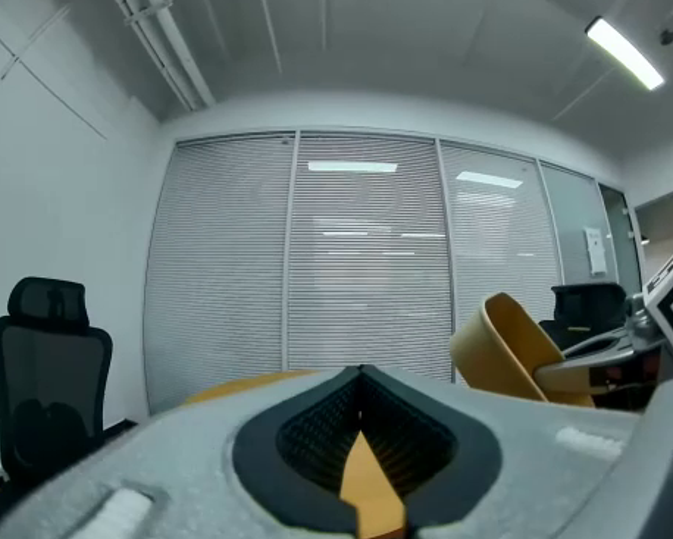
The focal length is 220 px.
**Question:** Point x=469, y=137 — depth (feet)?
**Answer:** 5.1 feet

**Question:** Estimate the distance between the camera and point x=451, y=135. Report lengths in feet.
**Answer:** 5.0 feet

**Question:** Point x=457, y=110 or point x=197, y=379, which one's closer?
**Answer:** point x=197, y=379

